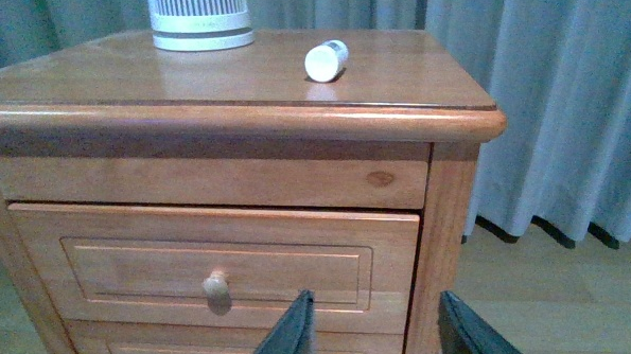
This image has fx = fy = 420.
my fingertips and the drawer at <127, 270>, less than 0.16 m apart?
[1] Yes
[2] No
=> 2
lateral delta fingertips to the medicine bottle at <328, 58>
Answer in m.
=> Left 0.019 m
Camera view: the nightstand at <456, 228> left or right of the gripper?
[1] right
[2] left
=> 1
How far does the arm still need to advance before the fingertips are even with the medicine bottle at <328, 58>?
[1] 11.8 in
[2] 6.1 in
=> 1
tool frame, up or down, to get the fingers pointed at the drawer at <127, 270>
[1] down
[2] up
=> 1
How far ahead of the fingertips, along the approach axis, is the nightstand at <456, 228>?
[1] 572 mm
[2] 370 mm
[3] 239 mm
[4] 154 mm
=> 3
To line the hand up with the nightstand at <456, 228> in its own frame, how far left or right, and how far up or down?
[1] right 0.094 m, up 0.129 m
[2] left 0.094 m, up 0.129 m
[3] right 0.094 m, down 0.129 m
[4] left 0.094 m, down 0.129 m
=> 3
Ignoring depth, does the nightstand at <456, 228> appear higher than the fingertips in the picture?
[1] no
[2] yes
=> 2
